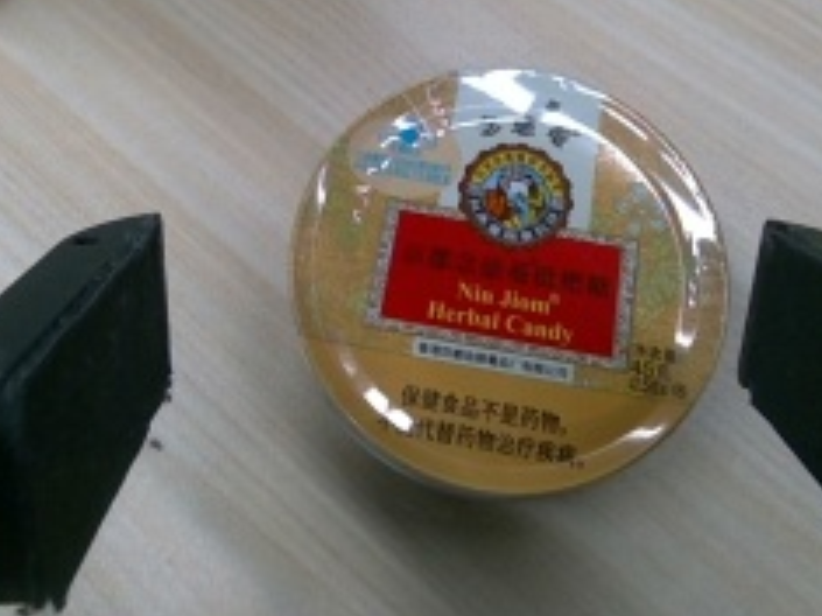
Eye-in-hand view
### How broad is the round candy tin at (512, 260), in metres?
Roughly 0.068 metres

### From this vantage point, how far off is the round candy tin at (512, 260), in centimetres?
Roughly 12.1 centimetres

